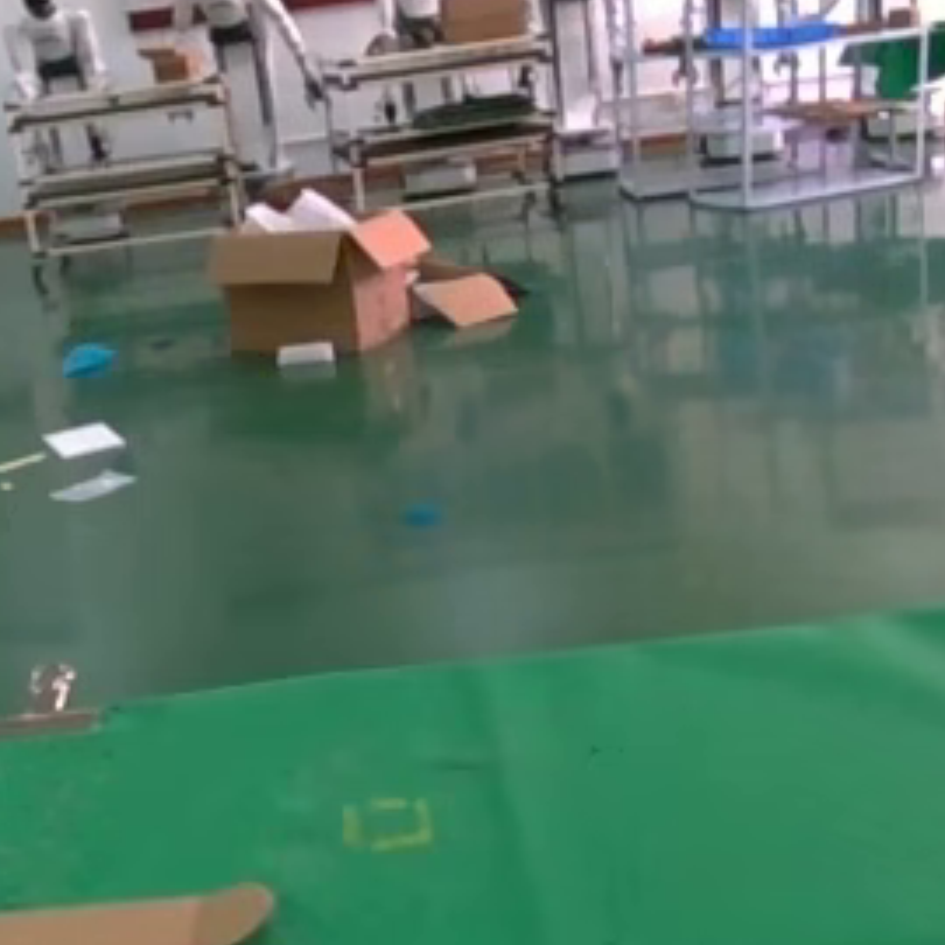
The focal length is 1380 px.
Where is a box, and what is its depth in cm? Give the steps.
Pixel: (299, 285)
Endpoints: (224, 299), (409, 277)
Size in the image = √((409 − 224)² + (299 − 277)²) = 186 px
Physical size ≈ 58.2 cm
Distance from the camera = focal length × physical size ÷ size in the image = 1380 × 58.2 ÷ 186 = 431.8 cm
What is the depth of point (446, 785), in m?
0.644
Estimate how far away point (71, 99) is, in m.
5.399
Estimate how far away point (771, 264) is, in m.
4.985
